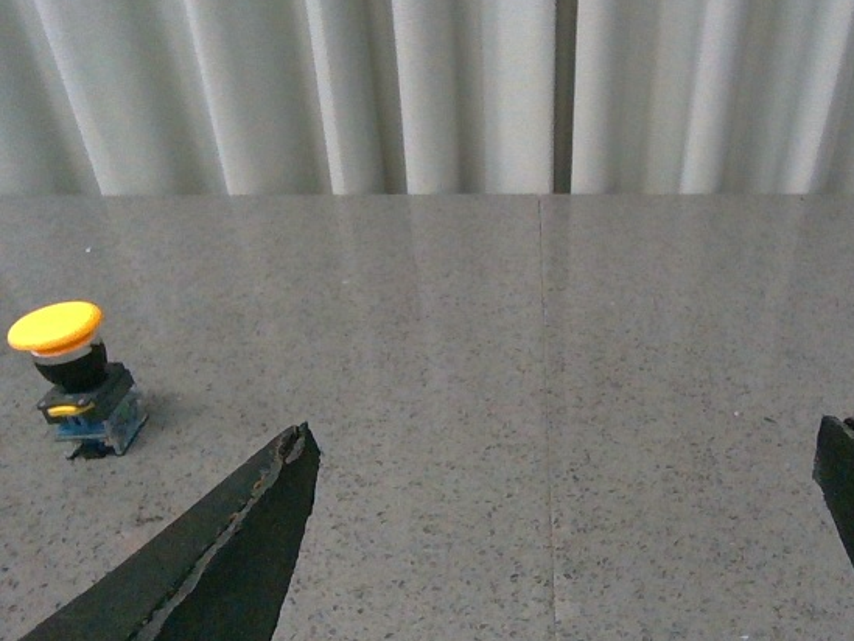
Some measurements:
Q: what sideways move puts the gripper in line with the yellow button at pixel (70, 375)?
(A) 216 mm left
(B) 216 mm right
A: (A) 216 mm left
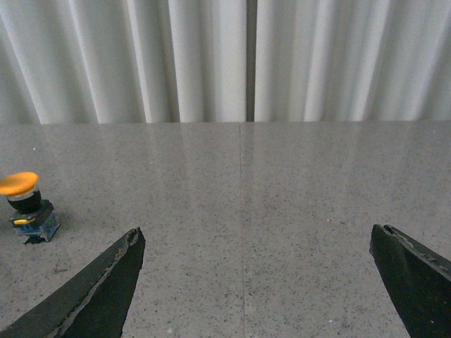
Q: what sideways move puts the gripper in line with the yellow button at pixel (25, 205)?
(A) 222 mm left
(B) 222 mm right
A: (A) 222 mm left
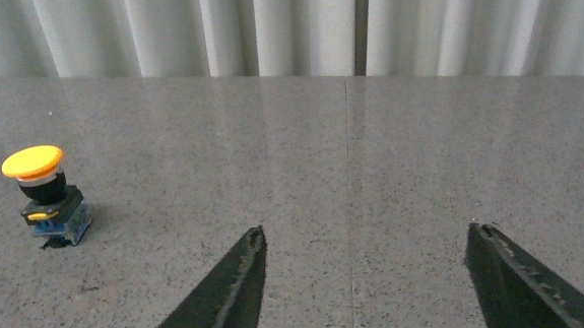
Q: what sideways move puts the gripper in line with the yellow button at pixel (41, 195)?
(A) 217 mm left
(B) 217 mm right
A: (A) 217 mm left
